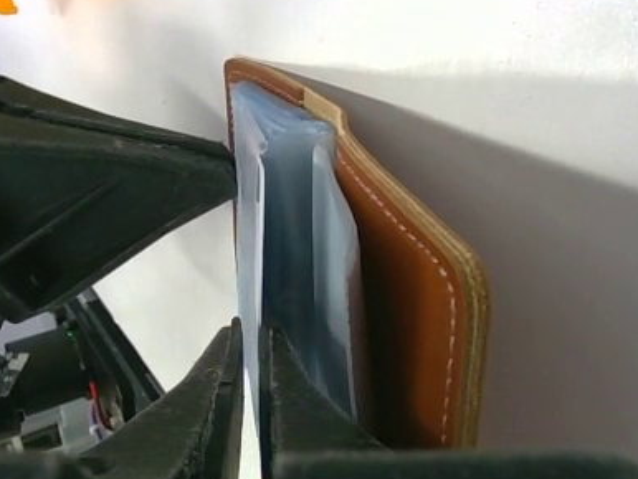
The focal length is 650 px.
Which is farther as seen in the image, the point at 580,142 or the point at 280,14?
the point at 280,14

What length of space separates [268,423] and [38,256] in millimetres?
139

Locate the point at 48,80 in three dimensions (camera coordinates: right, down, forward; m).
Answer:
(-0.187, -0.110, 0.440)

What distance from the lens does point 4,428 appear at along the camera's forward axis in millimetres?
467

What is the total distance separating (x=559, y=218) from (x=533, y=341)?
0.03 m

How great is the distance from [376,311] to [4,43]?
21.74 inches

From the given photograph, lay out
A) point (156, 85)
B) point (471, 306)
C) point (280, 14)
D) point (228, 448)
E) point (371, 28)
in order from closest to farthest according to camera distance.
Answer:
point (228, 448) < point (471, 306) < point (371, 28) < point (280, 14) < point (156, 85)

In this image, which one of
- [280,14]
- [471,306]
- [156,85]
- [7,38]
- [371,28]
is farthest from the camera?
[7,38]

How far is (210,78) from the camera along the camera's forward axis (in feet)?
0.73

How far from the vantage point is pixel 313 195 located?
13.7 centimetres

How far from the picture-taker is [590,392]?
4.70 inches

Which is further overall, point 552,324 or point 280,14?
point 280,14

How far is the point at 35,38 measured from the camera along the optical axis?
449 mm

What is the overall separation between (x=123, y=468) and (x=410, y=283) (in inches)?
2.39

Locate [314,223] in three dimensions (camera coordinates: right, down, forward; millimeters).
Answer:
(-1, -3, 138)

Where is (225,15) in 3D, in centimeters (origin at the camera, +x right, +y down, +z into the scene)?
(-2.9, -7.0, 20.4)

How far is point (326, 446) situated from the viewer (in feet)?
0.26

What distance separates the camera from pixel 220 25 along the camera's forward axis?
0.21m

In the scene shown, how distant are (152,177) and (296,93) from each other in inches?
2.14

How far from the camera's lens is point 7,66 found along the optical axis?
0.57m

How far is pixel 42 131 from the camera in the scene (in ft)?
0.60

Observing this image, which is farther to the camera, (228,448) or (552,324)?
(552,324)

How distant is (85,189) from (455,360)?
0.13m
